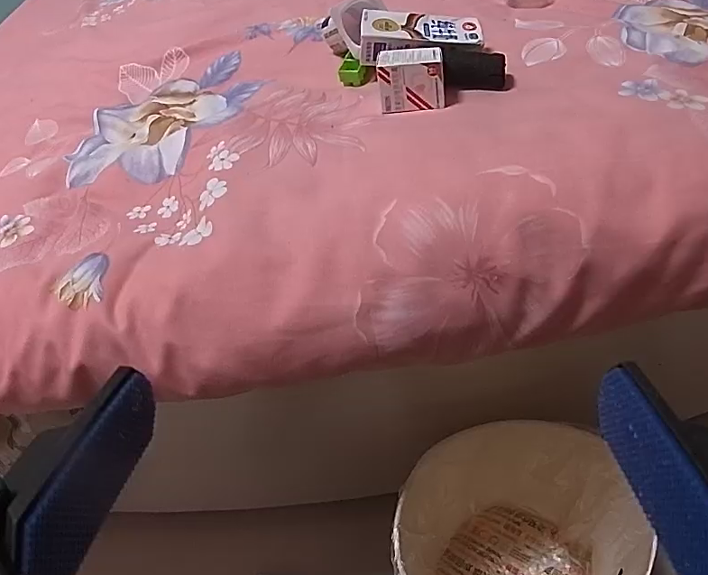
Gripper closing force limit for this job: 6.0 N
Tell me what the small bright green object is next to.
The green object is next to the small white box with red stripes.

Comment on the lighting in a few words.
Soft, fairly dim indoor light.

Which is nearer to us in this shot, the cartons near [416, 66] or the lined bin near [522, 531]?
the cartons

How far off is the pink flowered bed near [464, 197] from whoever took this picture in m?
approximately 0.353 meters

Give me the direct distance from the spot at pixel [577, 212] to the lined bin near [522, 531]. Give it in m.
approximately 0.547 meters

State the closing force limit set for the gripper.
The gripper's closing force limit is 6.0 N.

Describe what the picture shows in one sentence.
Between two blue gripper fingers, a bed with a pink floral cover holds a small cluster of boxes and other items, with a lined bin on the floor in front of it.

